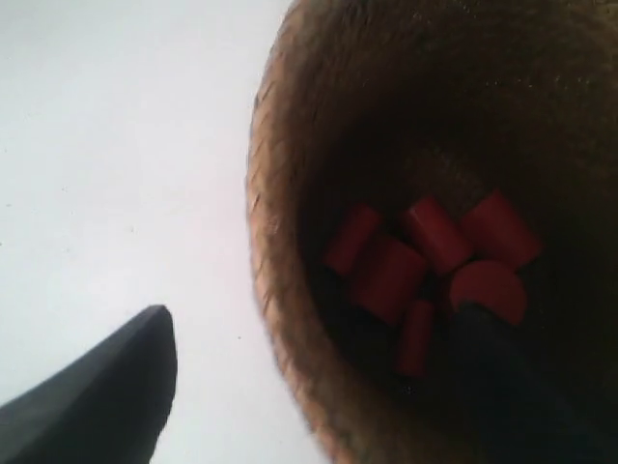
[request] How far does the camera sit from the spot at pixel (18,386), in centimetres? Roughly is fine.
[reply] 37
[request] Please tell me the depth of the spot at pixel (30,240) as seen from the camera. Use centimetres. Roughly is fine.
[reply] 40
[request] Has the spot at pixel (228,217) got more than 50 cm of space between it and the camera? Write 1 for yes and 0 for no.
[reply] 0
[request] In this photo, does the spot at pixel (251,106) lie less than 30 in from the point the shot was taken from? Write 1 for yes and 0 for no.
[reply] 1
